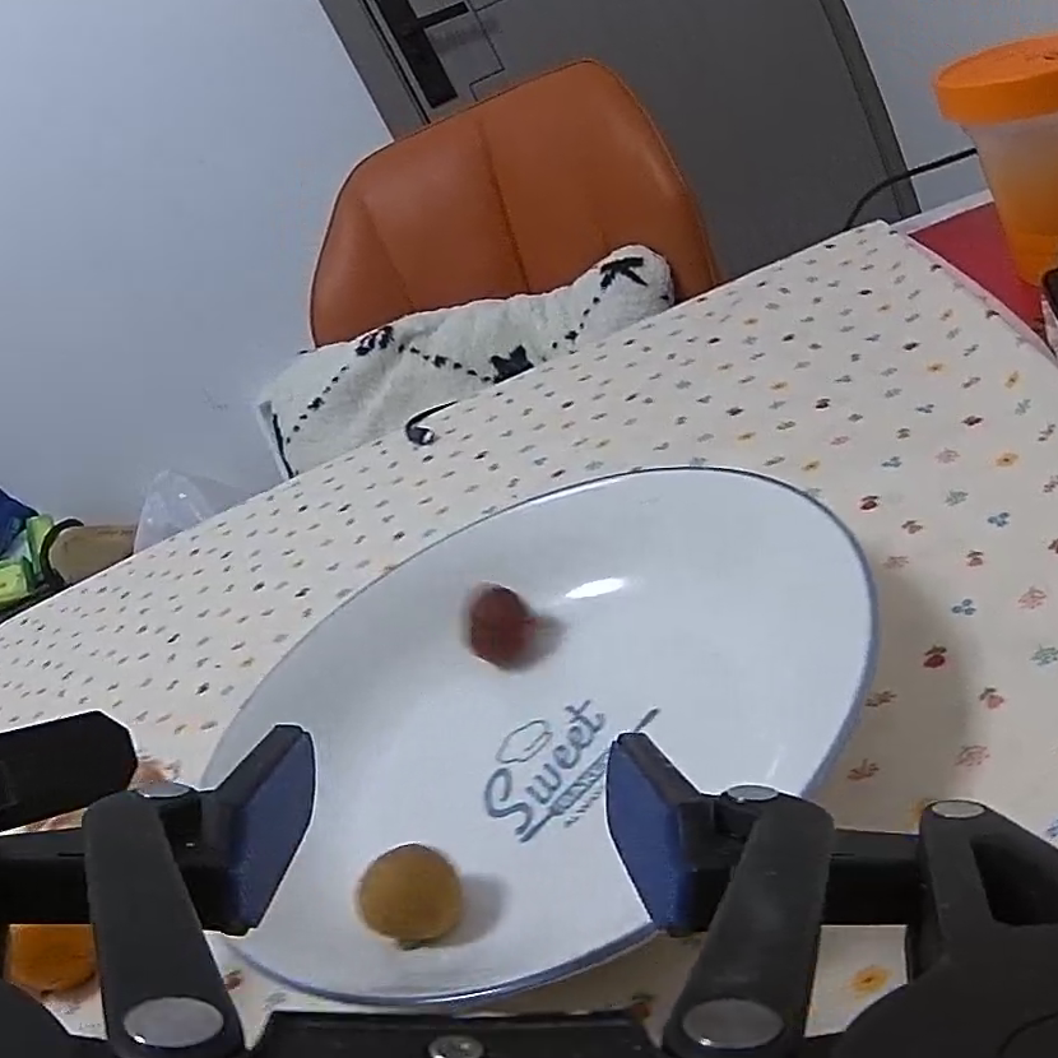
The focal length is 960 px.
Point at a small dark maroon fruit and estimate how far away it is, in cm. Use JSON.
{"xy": [502, 631], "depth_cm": 31.5}
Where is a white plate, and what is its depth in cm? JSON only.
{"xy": [708, 602], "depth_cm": 28.4}
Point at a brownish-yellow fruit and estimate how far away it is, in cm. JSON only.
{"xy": [411, 895], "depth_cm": 21.9}
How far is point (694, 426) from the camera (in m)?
0.42
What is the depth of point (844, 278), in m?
0.48
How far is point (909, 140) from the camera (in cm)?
150.2
